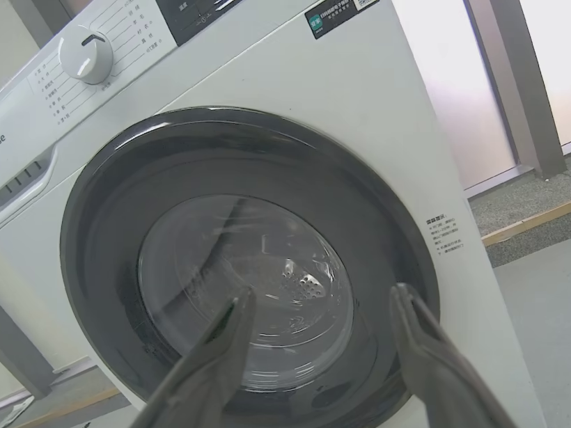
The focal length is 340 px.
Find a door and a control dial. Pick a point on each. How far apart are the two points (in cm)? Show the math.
Door: at (109, 179), depth ≈ 39.0 cm
Control dial: at (85, 56), depth ≈ 36.5 cm
Difference in the image plane ≈ 13.3 cm
Depth difference = 39.0 - 36.5 = 2.5 cm
Distance = √(difference in the image plane² + depth difference²) = √(13.3² + 2.5²) = 13.5 cm
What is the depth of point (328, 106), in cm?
34.8
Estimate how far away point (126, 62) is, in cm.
37.3
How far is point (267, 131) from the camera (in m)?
0.328
